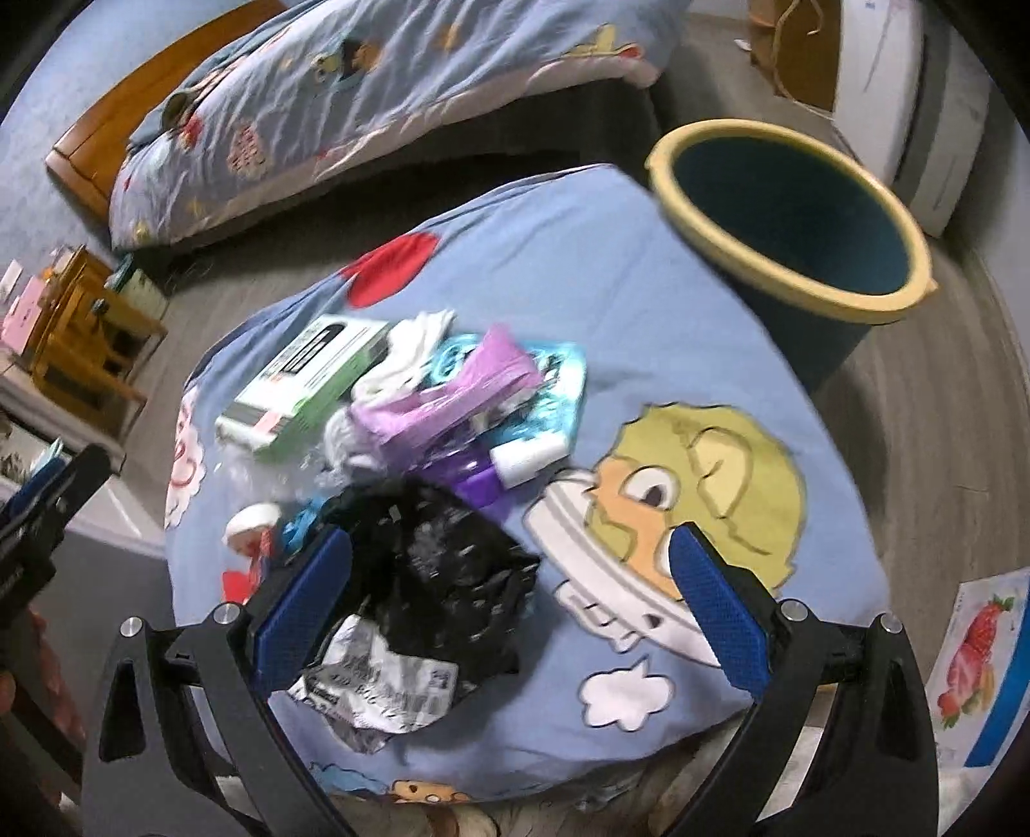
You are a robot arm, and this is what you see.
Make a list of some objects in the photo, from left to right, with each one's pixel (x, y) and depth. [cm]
green and white box: [297, 391]; 22.1 cm
white cloth: [344, 449]; 22.3 cm
white cloth: [412, 342]; 25.8 cm
black plastic bag: [439, 579]; 15.1 cm
purple plastic package: [469, 472]; 20.4 cm
pink plastic package: [498, 375]; 21.2 cm
blue plastic package: [555, 407]; 22.0 cm
bed: [691, 410]; 20.3 cm

